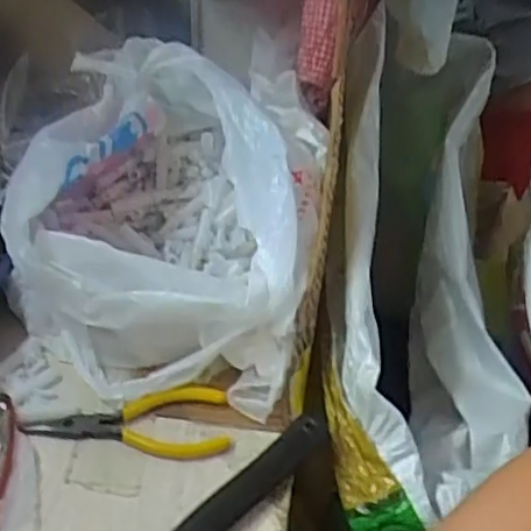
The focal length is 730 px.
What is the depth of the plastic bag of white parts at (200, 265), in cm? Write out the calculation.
Edge pixels: (138, 39), (138, 397)
Real span across the view ~ 24.7 cm
Apparent span = 397 - 39 = 358 px
Depth = focal length * real span / apparent span = 730 * 24.7 / 358 = 50.4 cm
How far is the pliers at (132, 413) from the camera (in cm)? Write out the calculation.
Edge pixels: (29, 435), (226, 436)
Real span across the view ~ 12.0 cm
Apparent span = sqrt((226 - 29)**2 + (436 - 435)**2) = 197 px
Depth = focal length * real span / apparent span = 730 * 12.0 / 197 = 44.5 cm
